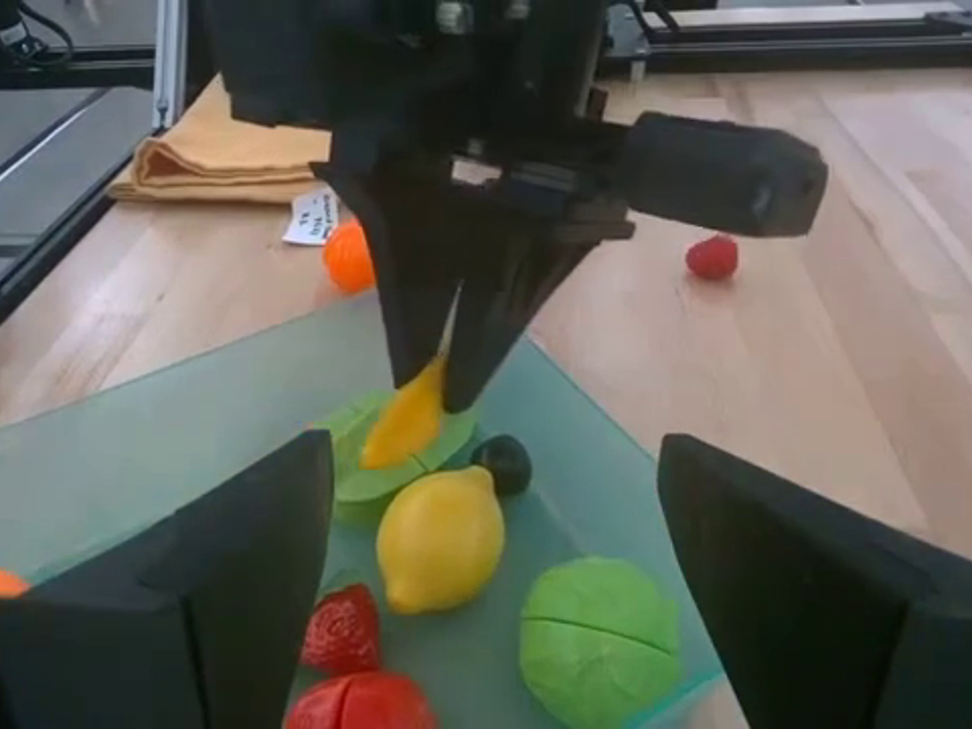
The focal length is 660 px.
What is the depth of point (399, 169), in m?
0.187
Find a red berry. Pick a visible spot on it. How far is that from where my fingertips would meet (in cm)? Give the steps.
Where the fingertips would meet: pixel (505, 469), depth ~ 10.9 cm
Red berry: pixel (711, 256), depth ~ 36.2 cm
Forward = object depth - fingertip depth = 36.2 - 10.9 = 25.3 cm
Right of the fingertips ~ 14.0 cm
Down from the fingertips ~ -7.5 cm
Total distance = sqrt(forward**2 + right**2 + down**2) = sqrt(25.3**2 + 14.0**2 + (-7.5)**2) = 29.9 cm
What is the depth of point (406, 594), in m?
0.208
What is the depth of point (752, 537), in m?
0.079
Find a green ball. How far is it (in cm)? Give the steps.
Location: (598, 618)
Edge pixels: (521, 642), (677, 642)
Span in pixels = 677 - 521 = 156 px
Physical span ~ 4.4 cm
Depth = focal length * physical span / span in pixels = 660 * 4.4 / 156 = 18.6 cm
